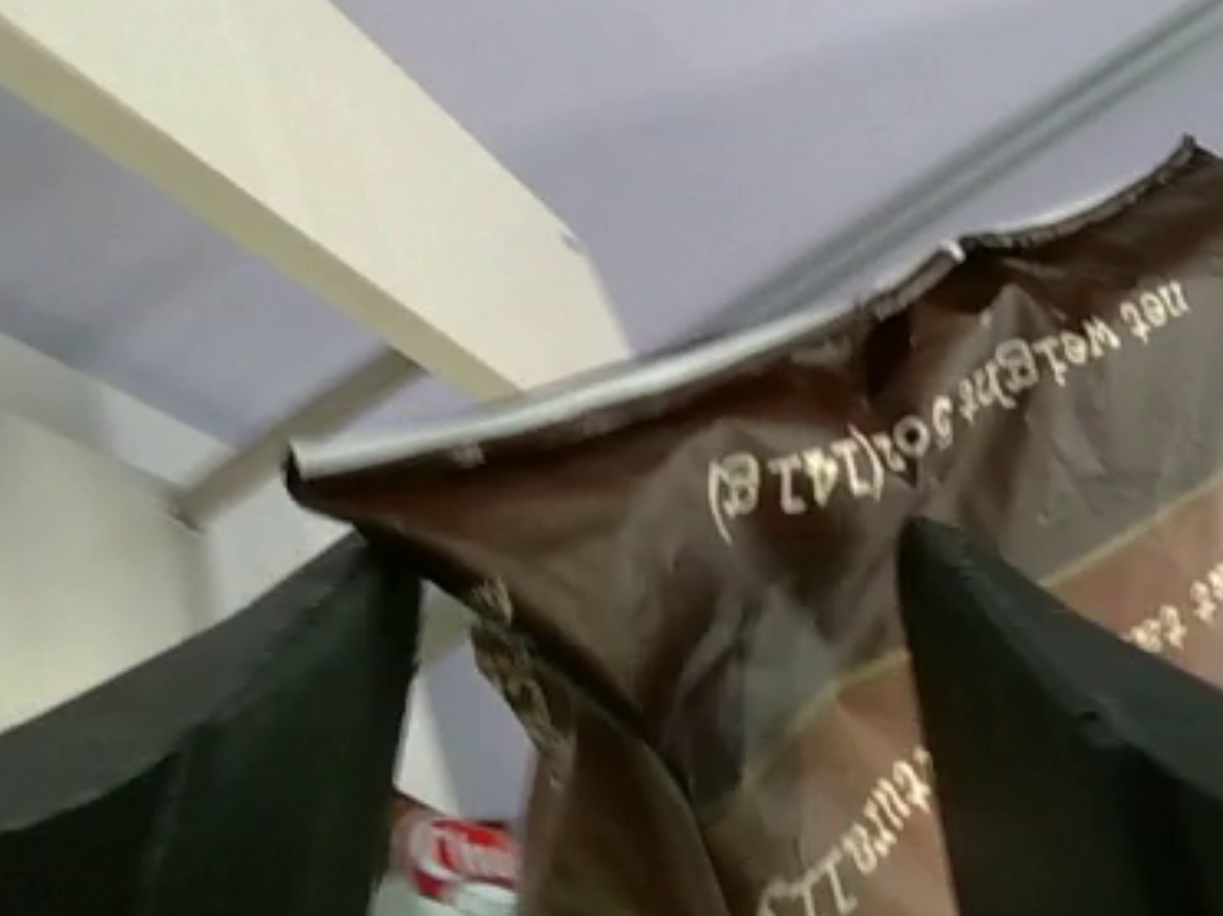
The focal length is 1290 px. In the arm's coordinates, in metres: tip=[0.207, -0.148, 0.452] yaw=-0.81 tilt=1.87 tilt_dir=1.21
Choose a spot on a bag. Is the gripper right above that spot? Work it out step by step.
Bag: at (1013, 449)
Spot straight below the gripper: (671, 560)
Error right in the picture: about 0.016 m
Error up in the picture: about 0.011 m
Picture right, in the arm's axes = (cos(yaw), sin(yaw)) = (cos(-0.81), sin(-0.81)) = (0.689, -0.724)
Picture up, in the arm's axes = (-sin(yaw), cos(yaw)) = (0.724, 0.689)
Move = error right * picture right + error up * picture up = 0.016 * (0.689, -0.724) + 0.011 * (0.724, 0.689) = (0.019, -0.004) m
New position = tip + move = (0.207, -0.148) + (0.019, -0.004) = (0.226, -0.152) m
Length of the move = sqrt(0.019^2 + (-0.004)^2) = 0.019 m
Lined up (within 0.02 m)? 0.019 < 0.02, so yes
